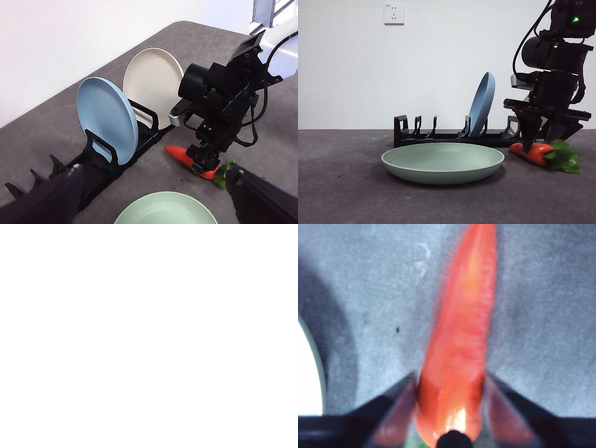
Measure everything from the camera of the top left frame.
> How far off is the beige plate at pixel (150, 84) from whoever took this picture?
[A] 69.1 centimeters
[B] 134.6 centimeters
A
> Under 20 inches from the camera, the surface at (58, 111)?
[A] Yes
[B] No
B
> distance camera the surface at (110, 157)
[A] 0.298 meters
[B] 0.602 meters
B
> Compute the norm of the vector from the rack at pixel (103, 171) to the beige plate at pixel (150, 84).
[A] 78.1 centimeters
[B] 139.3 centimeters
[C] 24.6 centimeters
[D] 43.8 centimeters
C
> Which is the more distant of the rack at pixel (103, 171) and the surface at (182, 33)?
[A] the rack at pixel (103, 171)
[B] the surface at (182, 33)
B
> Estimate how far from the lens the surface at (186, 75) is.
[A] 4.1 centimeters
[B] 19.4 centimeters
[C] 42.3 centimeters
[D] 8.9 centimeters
C
